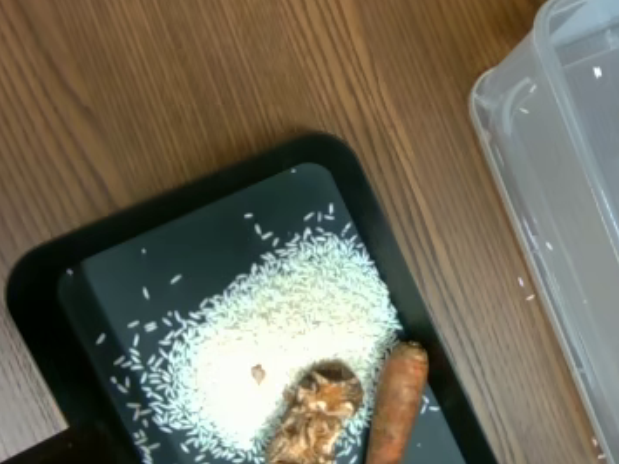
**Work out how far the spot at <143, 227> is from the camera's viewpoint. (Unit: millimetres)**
331 millimetres

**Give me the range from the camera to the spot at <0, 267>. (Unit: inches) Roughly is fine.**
13 inches

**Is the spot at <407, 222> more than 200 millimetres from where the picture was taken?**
Yes

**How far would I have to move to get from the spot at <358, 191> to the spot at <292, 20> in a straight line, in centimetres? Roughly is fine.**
11 centimetres

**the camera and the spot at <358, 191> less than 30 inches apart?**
Yes

